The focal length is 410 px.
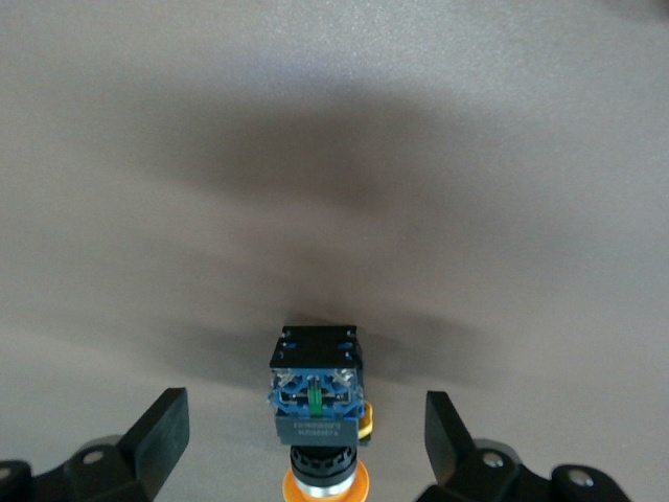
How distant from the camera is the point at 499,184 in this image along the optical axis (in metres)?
0.146

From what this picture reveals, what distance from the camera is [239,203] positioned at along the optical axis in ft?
0.502

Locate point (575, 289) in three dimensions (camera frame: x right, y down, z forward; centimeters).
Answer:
(9.5, 1.5, 16.0)

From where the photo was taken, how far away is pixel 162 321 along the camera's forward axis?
17.5 cm

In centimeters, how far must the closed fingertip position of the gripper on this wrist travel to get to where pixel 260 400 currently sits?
3.7

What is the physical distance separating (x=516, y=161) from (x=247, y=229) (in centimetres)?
10.2

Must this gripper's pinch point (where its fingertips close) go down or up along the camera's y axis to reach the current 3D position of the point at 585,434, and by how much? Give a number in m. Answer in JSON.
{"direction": "down", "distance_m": 0.026}

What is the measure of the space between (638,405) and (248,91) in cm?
21.2

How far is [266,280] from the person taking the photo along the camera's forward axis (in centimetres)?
16.5

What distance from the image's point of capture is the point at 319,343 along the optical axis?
0.529ft

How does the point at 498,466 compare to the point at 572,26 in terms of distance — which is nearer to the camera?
the point at 498,466

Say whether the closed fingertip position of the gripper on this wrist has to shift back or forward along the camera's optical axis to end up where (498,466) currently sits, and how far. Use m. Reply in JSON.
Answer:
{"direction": "back", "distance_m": 0.063}

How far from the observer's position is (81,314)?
6.90 inches

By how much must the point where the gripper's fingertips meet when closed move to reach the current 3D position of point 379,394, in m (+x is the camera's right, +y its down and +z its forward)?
(0.030, 0.006, 0.022)

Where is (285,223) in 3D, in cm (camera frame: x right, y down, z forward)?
(-2.0, -1.1, 15.5)

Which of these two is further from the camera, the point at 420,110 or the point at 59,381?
the point at 59,381

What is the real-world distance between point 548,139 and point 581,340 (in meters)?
0.087

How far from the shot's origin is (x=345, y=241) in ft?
0.515

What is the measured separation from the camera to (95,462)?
0.339 ft

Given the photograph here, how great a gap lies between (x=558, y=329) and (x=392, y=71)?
0.123 metres

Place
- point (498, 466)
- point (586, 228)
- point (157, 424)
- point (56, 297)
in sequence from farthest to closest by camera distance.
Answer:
point (56, 297)
point (586, 228)
point (157, 424)
point (498, 466)

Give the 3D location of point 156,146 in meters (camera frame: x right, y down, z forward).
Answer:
(-0.066, -0.038, 0.146)

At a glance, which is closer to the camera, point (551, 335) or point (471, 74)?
point (471, 74)

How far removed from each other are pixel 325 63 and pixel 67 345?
0.166 metres

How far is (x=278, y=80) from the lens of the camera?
0.136 meters

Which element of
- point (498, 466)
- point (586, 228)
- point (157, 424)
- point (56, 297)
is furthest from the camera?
point (56, 297)

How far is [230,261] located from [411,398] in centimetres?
10.2
